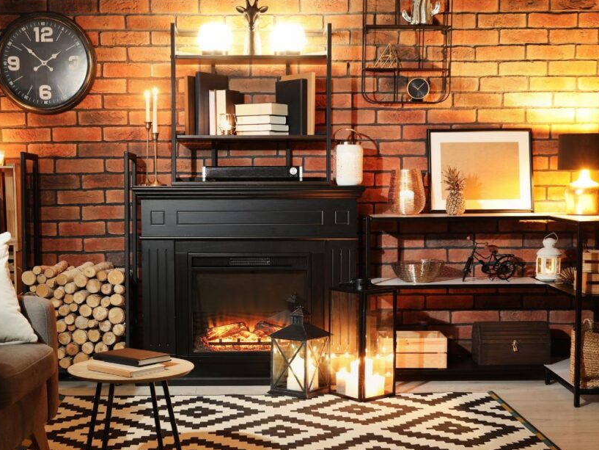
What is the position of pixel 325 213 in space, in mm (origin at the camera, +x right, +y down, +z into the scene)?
(135, -60, 3973)

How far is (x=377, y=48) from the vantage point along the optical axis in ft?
14.2

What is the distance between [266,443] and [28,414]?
958 millimetres

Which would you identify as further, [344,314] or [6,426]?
[344,314]

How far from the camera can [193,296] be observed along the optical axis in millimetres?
4002

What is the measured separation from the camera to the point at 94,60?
4164mm

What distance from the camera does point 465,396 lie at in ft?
12.4

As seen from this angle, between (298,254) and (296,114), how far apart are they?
30.2 inches

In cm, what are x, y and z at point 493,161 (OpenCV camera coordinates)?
(107, -35, 433)

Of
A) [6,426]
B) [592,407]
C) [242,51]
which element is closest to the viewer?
[6,426]

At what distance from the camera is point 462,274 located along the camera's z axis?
4.29m

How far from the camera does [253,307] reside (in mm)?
4088

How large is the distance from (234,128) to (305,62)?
0.56 metres

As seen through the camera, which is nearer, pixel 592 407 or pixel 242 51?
pixel 592 407

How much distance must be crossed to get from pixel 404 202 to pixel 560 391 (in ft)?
4.03

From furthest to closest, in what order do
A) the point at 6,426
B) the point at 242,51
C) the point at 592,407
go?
1. the point at 242,51
2. the point at 592,407
3. the point at 6,426

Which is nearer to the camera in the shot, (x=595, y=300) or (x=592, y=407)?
(x=592, y=407)

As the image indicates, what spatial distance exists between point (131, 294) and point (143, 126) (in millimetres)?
935

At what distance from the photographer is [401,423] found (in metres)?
3.32

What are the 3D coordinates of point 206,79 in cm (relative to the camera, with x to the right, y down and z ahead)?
(-50, -78, 411)

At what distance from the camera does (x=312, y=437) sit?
3085 millimetres

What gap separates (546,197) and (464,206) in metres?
0.58

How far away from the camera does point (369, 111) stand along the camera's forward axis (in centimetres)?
434
